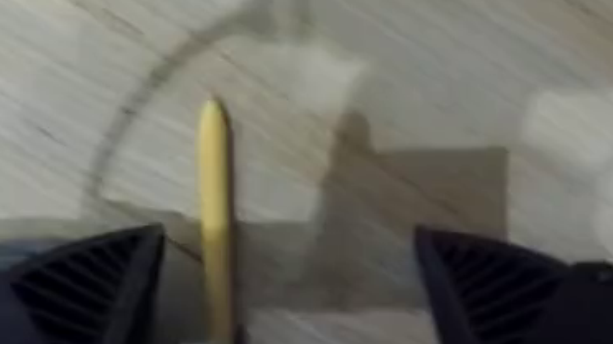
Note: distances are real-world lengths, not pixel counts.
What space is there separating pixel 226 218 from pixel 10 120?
85 millimetres

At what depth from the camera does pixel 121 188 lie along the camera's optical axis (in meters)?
0.214

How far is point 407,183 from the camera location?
209mm

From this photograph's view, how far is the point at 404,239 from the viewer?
0.212 metres

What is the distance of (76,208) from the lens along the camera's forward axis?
216 millimetres

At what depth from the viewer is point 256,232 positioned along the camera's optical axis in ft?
0.703

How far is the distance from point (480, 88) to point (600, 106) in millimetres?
39

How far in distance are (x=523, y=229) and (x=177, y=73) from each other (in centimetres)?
13.0

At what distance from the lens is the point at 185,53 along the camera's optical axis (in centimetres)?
20.5

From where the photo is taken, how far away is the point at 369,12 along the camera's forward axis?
0.655 ft

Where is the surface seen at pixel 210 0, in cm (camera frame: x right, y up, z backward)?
(-3.2, 5.7, -20.1)

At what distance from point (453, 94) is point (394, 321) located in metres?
0.083

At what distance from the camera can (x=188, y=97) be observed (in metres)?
0.207

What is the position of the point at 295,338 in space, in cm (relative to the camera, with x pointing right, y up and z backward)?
(-0.4, -6.2, -22.1)

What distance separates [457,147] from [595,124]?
0.147ft

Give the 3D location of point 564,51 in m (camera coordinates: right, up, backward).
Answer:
(0.083, 0.039, -0.199)

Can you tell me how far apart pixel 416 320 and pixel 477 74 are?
0.088 metres

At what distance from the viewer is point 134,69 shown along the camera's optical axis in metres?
0.206
